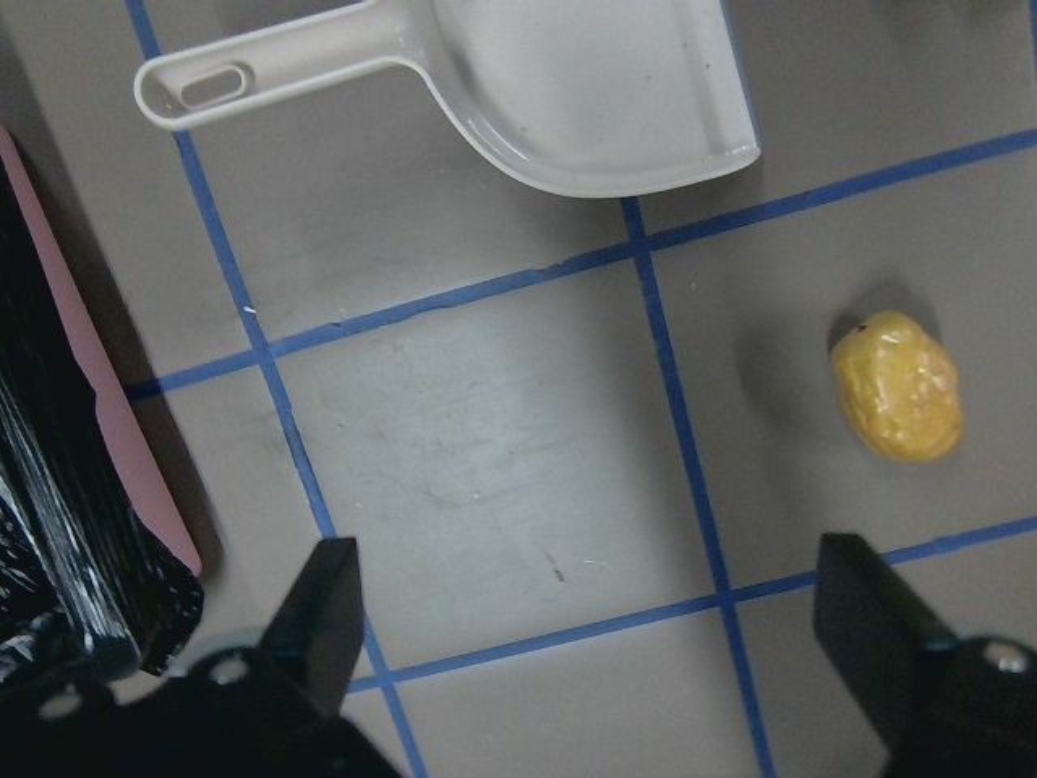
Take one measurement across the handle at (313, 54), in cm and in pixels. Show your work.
True size ≈ 15.7 cm
Edges: (138, 102), (412, 28)
Size in the image = √((412 − 138)² + (102 − 28)²) = 284 px
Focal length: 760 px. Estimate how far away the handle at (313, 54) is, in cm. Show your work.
Depth = focal length × true size / size in the image = 760 × 15.7 / 284 = 42.0 cm
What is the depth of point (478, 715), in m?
0.541
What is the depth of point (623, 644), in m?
0.527
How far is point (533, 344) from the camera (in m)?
0.482
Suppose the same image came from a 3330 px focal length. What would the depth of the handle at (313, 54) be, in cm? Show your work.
Depth = focal length × true size / size in the image = 3330 × 15.7 / 284 = 184.1 cm
